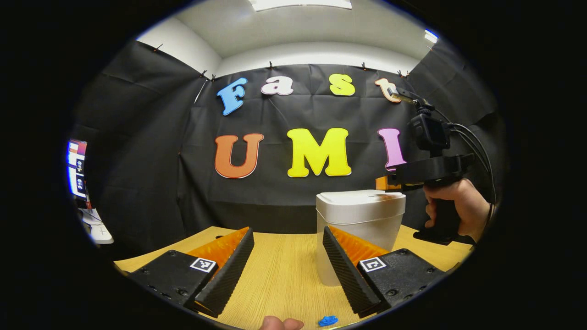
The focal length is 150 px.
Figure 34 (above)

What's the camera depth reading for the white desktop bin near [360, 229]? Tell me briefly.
Somewhere near 9.2 inches.
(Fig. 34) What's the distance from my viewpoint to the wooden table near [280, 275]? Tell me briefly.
Approximately 12.6 inches.
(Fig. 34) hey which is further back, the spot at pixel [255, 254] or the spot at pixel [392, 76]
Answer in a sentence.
I think the spot at pixel [392, 76].
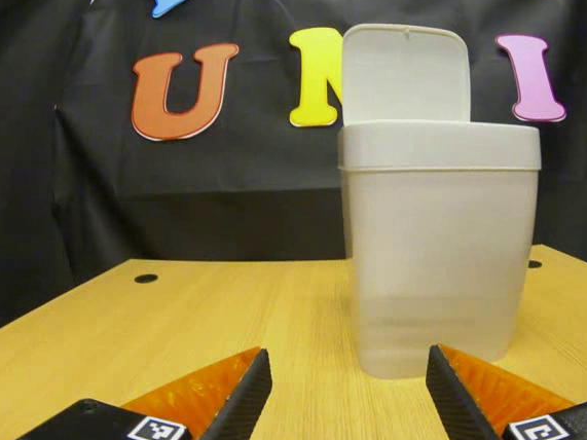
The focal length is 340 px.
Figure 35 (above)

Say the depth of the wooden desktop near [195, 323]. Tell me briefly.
Around 17.6 inches.
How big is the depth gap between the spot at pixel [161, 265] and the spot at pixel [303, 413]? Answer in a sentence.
That's about 18.9 inches.
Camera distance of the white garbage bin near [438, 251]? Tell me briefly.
9.9 inches.
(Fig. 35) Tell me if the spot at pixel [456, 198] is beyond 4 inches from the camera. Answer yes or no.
yes
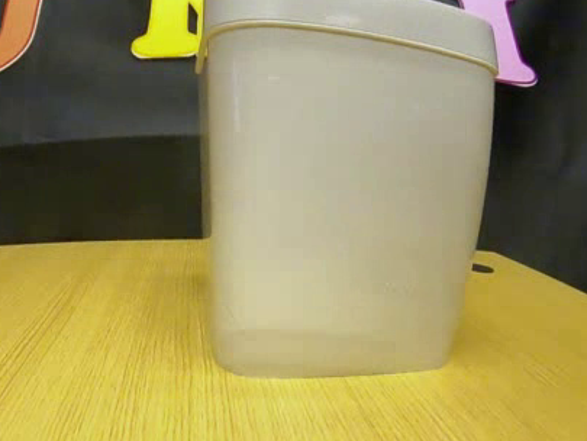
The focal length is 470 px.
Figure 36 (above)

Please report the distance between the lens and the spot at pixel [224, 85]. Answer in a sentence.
I'd estimate 9.6 inches.
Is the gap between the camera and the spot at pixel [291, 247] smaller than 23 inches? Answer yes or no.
yes
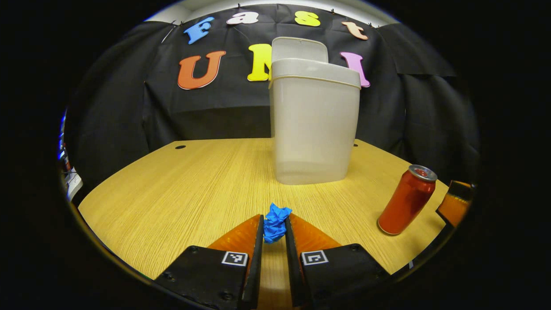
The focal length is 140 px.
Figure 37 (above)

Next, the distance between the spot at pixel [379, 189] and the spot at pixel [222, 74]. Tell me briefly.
roughly 33.5 inches
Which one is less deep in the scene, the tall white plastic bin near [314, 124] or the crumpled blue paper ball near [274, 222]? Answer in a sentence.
The crumpled blue paper ball sits closer.
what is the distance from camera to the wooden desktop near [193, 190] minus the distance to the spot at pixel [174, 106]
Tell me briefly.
Close to -14.5 inches.
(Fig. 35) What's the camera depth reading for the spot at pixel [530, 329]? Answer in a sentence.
It's about 12.1 inches away.
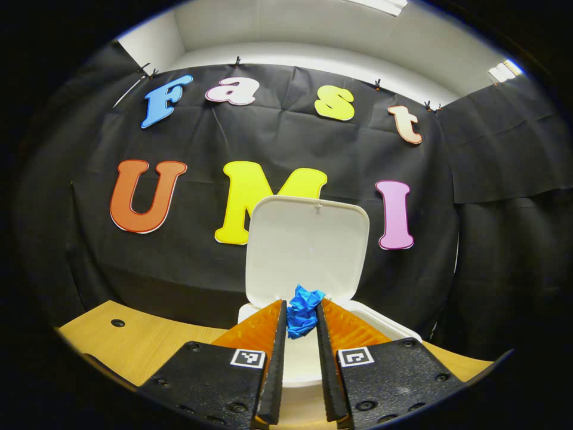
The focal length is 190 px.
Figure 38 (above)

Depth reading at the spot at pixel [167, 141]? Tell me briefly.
Roughly 21.7 inches.
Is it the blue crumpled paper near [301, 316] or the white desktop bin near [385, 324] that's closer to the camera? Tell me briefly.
The blue crumpled paper, I think.
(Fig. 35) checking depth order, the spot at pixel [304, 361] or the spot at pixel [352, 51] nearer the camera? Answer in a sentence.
It looks like the spot at pixel [304, 361] is nearer.
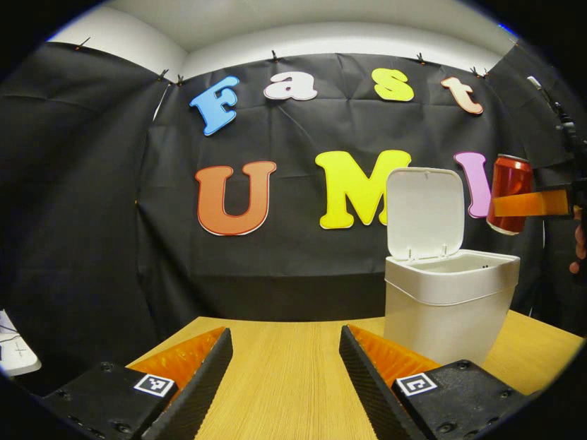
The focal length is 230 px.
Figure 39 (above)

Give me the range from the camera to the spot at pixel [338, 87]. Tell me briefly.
Estimated at 30.2 inches.
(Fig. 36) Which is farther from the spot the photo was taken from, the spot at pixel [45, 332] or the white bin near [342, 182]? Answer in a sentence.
The spot at pixel [45, 332] is farther.
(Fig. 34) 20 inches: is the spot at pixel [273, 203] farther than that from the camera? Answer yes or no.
yes
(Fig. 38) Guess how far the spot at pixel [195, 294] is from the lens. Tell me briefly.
Maybe 19.2 inches.
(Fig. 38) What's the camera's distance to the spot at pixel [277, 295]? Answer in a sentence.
The depth is 10.3 inches.
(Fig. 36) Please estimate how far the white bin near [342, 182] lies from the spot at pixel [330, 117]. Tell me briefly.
~1.6 inches
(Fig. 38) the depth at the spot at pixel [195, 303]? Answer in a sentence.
It's roughly 19.0 inches from the lens.
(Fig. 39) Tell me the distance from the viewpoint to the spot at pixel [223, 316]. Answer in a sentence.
I'd say 28.0 inches.
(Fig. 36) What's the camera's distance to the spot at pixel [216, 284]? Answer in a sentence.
Its depth is about 10.5 inches.
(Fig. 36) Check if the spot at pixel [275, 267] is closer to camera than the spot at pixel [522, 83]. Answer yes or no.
yes
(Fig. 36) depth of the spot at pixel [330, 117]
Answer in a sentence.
It's roughly 9.8 inches from the lens.
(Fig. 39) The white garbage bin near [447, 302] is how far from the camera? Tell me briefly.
Somewhere near 8.2 inches.
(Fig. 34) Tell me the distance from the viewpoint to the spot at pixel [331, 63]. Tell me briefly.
32.9 inches or so.
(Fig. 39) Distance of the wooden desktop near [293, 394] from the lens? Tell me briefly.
Estimated at 11.5 inches.
